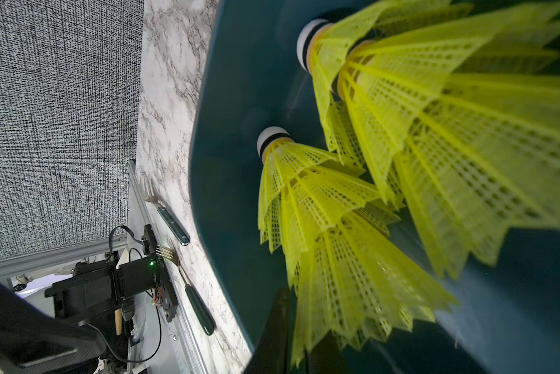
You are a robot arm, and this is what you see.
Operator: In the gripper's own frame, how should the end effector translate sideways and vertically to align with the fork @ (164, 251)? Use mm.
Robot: 244 left, 200 down
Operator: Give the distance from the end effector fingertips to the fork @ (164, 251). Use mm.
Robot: 392
